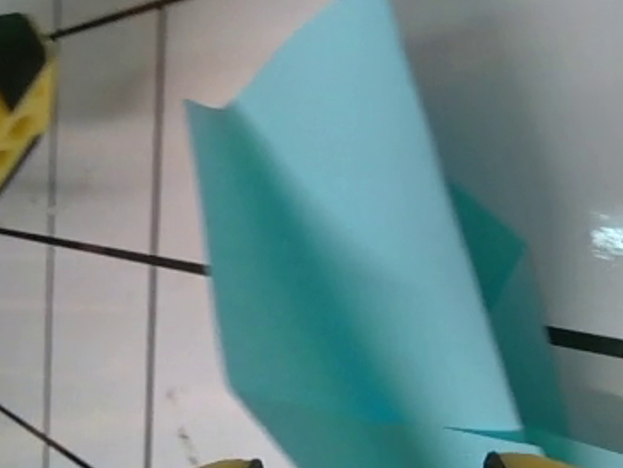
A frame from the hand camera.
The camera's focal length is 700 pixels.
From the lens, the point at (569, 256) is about 15cm away.
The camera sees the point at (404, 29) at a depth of 19cm.
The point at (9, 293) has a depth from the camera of 40cm.
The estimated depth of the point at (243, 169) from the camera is 19cm.
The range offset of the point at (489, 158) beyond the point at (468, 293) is 2cm.
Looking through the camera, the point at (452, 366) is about 15cm away.
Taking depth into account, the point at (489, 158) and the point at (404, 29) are 5cm apart.
